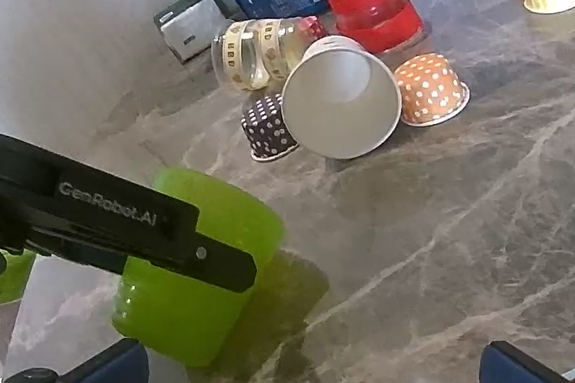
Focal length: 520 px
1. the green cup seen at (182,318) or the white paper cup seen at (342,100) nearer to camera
green cup
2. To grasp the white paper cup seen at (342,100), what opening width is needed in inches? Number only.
2.8
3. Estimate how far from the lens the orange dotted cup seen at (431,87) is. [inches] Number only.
11.9
